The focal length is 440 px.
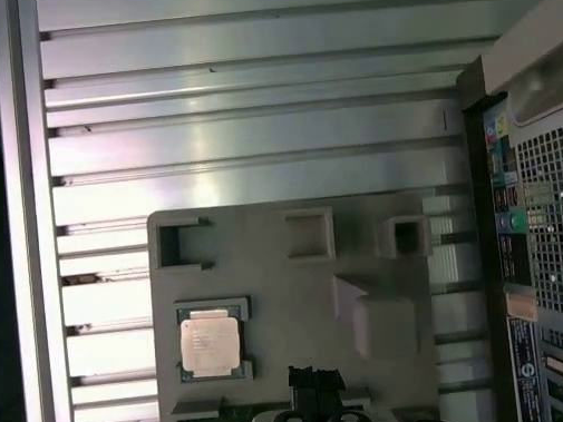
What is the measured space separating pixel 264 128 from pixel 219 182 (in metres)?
0.06

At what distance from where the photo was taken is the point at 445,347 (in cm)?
34.7

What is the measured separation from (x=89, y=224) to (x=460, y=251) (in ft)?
0.98

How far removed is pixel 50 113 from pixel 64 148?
31 millimetres

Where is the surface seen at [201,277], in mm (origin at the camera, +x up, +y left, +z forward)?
(-52, 62, 343)

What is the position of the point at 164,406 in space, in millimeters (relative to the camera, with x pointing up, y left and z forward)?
(-151, 90, 336)

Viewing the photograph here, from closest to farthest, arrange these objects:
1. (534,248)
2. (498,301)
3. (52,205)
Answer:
(534,248), (498,301), (52,205)

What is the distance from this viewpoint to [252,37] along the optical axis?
1.186 feet

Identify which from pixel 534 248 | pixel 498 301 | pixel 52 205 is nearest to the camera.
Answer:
pixel 534 248

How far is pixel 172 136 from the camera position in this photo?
35.6 cm

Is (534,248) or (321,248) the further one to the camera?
(321,248)

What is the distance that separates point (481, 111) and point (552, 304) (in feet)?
0.49

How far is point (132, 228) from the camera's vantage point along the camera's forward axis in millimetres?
352

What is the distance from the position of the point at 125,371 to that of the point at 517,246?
310 mm

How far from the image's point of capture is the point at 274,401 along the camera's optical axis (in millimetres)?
337

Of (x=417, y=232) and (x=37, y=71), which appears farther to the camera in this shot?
(x=37, y=71)

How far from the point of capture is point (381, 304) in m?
0.21

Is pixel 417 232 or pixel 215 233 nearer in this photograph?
pixel 417 232

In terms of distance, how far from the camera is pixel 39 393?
13.46 inches

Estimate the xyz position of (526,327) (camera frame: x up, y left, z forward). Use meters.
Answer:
(-0.090, -0.188, 0.331)

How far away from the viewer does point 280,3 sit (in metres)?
0.36

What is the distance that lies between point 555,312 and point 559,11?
6.91 inches

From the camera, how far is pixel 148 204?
35.2 cm
